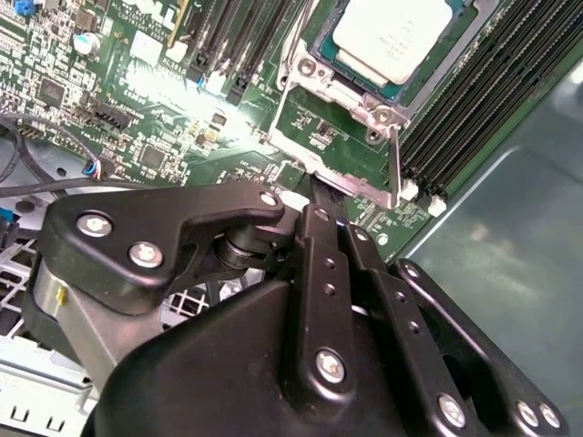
The distance between the lens and point <37, 216> is 23.6 cm.
Point <568, 196> appears at a camera distance of 15.2 cm.
Point <107, 389> sits 5.2 cm from the camera.
